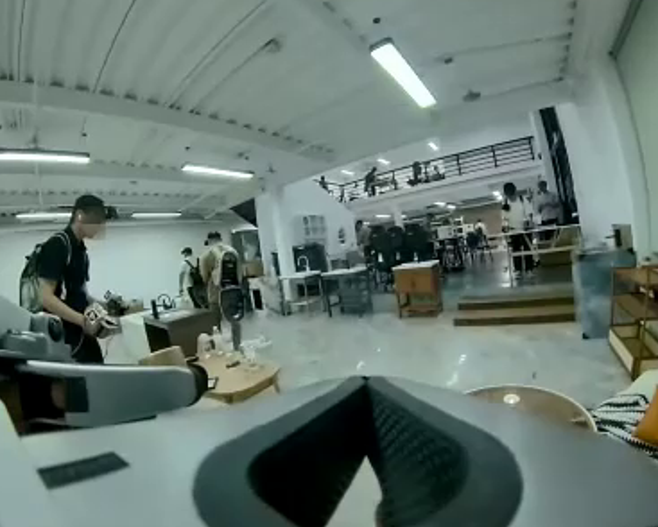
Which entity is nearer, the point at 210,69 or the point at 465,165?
the point at 210,69

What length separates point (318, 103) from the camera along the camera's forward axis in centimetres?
278.3

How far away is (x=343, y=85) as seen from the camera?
247.1 centimetres

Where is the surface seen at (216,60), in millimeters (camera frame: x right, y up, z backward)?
(-978, 1623, -1848)

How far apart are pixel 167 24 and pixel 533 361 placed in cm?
370.1

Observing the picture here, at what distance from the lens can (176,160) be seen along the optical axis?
12.386 ft

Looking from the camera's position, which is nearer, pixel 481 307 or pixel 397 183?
pixel 481 307

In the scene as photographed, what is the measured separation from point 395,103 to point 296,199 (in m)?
2.651

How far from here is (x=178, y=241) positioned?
5527 millimetres

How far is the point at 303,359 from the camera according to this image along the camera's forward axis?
2.925 m

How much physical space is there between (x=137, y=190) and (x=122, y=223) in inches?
29.70

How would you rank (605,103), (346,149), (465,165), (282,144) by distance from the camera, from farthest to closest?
(465,165), (346,149), (282,144), (605,103)

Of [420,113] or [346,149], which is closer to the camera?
[420,113]

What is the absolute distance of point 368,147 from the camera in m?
4.030

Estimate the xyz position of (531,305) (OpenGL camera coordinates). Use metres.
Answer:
(2.364, -0.542, -2.673)

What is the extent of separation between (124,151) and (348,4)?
337.0 centimetres

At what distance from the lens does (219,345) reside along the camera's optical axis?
2.078m

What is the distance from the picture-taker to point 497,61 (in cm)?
201.6

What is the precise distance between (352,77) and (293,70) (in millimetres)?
601

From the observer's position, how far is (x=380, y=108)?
3018mm

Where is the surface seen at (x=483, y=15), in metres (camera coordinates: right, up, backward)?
(1.146, 1.963, -1.427)

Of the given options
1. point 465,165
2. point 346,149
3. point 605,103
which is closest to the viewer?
point 605,103

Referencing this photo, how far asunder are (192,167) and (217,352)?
2.584 meters
